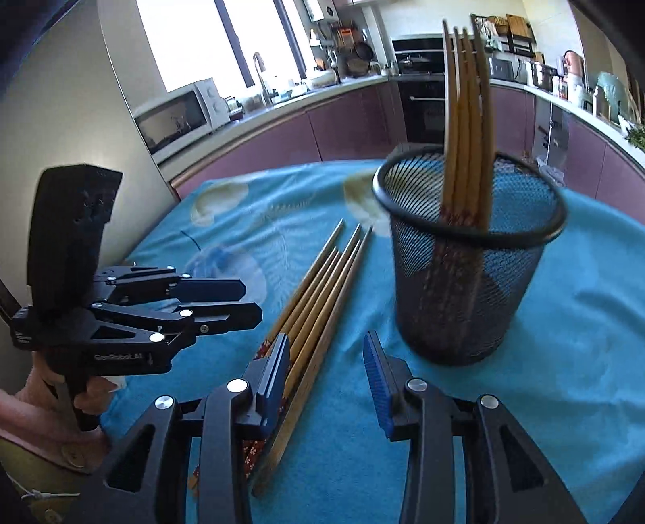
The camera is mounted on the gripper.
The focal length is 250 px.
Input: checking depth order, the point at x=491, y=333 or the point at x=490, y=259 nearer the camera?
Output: the point at x=490, y=259
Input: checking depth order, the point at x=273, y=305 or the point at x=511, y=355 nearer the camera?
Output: the point at x=511, y=355
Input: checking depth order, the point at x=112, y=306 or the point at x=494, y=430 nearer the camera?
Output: the point at x=494, y=430
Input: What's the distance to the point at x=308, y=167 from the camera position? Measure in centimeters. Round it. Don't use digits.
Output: thirty-four centimetres
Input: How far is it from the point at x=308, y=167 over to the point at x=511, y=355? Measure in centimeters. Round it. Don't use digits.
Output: thirty-four centimetres
